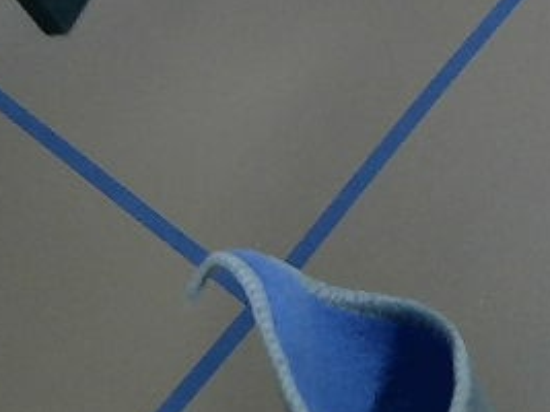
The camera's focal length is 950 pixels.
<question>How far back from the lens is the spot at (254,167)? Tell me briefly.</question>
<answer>Close to 53.2 cm.</answer>
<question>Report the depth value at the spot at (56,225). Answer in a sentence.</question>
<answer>The spot at (56,225) sits about 52.4 cm away.</answer>
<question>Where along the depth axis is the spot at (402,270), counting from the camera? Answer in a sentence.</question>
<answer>It's roughly 50.3 cm from the lens.</answer>
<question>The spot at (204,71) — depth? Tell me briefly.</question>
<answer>Close to 55.9 cm.</answer>
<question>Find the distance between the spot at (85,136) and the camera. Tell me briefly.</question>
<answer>Approximately 54.5 cm.</answer>
